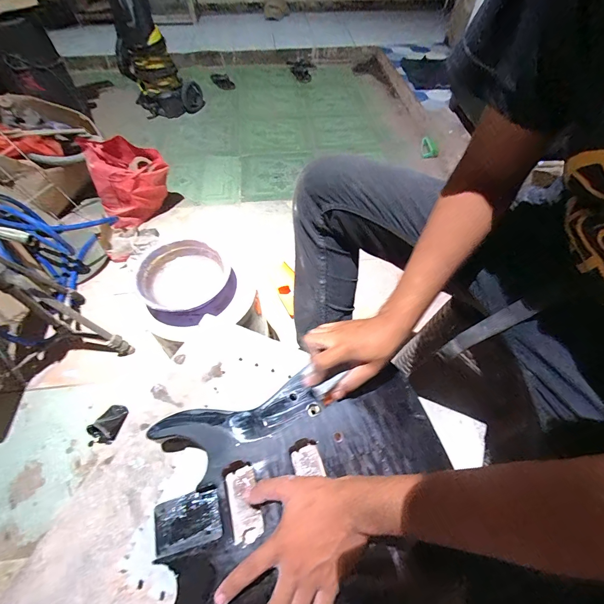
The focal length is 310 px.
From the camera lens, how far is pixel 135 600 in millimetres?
361

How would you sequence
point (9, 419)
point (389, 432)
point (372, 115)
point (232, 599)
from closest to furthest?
point (232, 599) → point (389, 432) → point (9, 419) → point (372, 115)

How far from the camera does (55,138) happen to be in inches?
49.65

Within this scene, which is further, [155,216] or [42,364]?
[155,216]

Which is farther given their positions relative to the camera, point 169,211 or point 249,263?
point 169,211

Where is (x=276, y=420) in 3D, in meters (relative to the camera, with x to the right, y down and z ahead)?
(-0.035, 0.164, 0.425)

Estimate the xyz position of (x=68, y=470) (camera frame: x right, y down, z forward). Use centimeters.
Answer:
(-60.3, 43.4, 79.4)

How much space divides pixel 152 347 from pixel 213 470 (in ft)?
2.35

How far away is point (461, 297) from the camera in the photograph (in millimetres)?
487

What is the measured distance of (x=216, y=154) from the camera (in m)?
1.56

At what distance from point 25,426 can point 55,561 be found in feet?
2.17

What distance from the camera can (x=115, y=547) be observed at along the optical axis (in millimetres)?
387

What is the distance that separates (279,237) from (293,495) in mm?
1036

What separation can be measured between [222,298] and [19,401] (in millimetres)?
739

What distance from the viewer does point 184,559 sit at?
34.0cm

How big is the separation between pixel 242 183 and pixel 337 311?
1.11 m

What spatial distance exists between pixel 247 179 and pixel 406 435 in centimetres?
136.6

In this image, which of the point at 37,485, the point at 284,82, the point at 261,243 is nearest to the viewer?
the point at 37,485

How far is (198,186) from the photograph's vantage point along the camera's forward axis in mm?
1429

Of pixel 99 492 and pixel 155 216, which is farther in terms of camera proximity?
pixel 155 216

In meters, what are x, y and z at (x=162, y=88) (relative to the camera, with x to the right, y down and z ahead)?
(-0.752, -1.155, 1.664)

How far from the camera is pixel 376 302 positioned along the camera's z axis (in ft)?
3.58

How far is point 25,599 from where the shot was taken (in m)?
0.36
